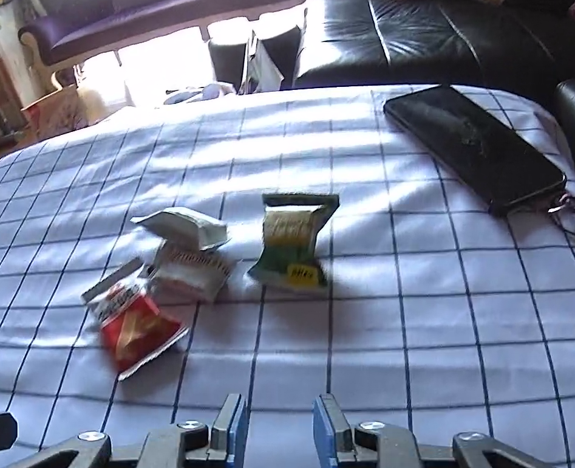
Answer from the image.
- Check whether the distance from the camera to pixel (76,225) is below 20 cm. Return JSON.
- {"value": false}
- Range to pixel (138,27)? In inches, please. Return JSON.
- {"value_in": 91.1}
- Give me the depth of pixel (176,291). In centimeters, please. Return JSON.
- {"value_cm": 28.7}
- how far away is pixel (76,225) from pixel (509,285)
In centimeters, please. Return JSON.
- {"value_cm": 34.0}
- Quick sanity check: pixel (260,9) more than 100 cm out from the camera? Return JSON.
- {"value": true}
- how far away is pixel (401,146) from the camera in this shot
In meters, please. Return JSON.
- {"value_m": 0.367}
